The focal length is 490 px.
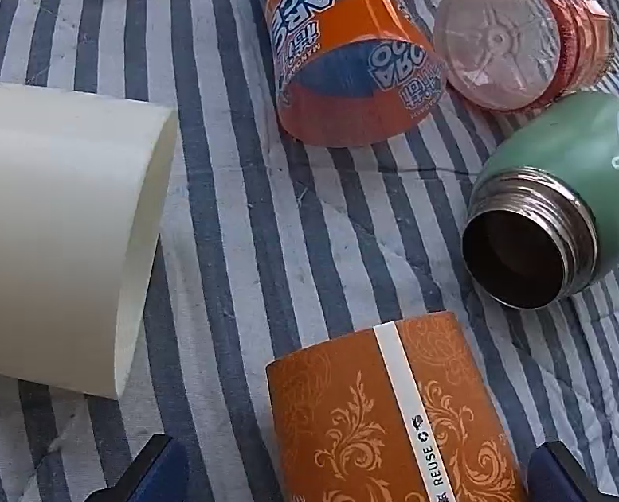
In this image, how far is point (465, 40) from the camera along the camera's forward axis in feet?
0.794

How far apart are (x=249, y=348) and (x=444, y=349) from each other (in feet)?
0.215

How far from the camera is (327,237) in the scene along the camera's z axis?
18.3 centimetres

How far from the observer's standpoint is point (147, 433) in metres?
0.130

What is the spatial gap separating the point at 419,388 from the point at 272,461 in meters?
0.059

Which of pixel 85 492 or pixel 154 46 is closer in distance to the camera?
pixel 85 492

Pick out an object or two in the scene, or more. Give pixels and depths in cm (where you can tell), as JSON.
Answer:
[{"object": "green flask", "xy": [562, 199], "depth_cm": 16.2}, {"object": "blue-and-orange bottle", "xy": [340, 32], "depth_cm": 15.6}, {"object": "clear pink cup", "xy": [516, 40]}]

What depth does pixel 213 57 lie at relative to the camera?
0.203 metres

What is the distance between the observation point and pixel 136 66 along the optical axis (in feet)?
0.614

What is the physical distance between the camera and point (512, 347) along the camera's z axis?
7.58 inches

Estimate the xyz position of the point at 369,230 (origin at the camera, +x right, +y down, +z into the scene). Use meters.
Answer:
(0.023, -0.008, 0.193)

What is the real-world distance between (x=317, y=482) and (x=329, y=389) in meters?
0.022

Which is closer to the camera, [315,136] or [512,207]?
[512,207]

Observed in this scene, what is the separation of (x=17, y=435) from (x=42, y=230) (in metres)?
0.076

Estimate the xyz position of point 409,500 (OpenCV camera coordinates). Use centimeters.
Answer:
(2.1, 5.2, 9.2)

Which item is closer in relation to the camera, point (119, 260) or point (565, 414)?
point (119, 260)

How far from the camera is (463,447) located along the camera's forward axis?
0.324 feet

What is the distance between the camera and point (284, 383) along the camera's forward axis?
12.0 centimetres
